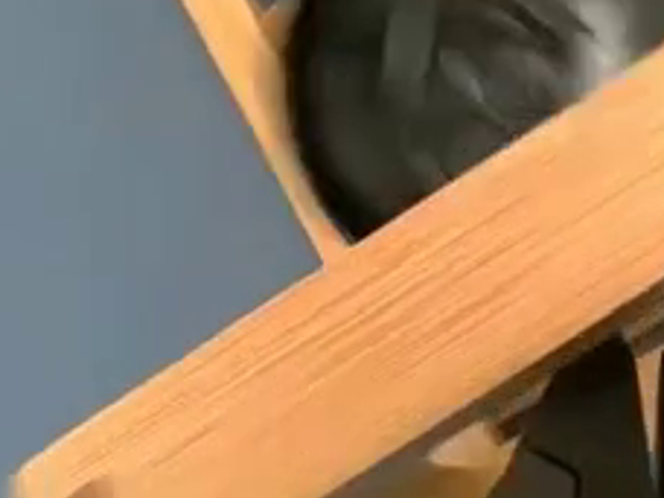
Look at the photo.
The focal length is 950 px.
Input: Is the distance from the camera to the spot at column 211, row 173 smaller than the distance from the camera to the spot at column 627, row 251? Return a boolean.
Output: false
Input: What's the additional depth of the spot at column 117, row 257 compared with the spot at column 260, row 444, in inches? Just the number.
Output: 8.6
Input: Give me the range from the camera to the spot at column 88, row 406. (Unit: inches) Just the number.
Output: 11.5
Input: Which of the two, the spot at column 598, row 490 or the spot at column 152, row 53, is further from the camera?
Output: spot at column 152, row 53
